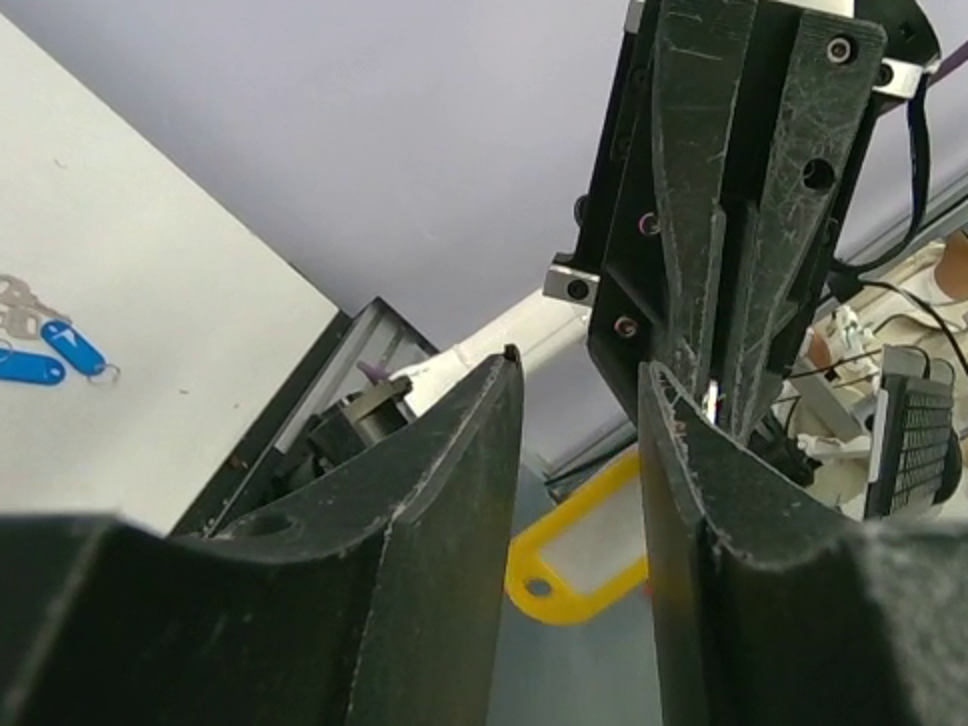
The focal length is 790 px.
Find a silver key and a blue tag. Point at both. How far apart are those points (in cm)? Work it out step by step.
Silver key: pixel (21, 323), depth ≈ 52.4 cm
Blue tag: pixel (61, 335), depth ≈ 54.0 cm
Difference in the image plane ≈ 1.8 cm
Depth difference = 54.0 - 52.4 = 1.6 cm
Total distance = √(difference in the image plane² + depth difference²) = √(1.8² + 1.6²) = 2.4 cm
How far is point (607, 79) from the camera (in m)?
0.739
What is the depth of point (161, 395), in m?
0.574
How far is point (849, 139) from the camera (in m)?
0.187
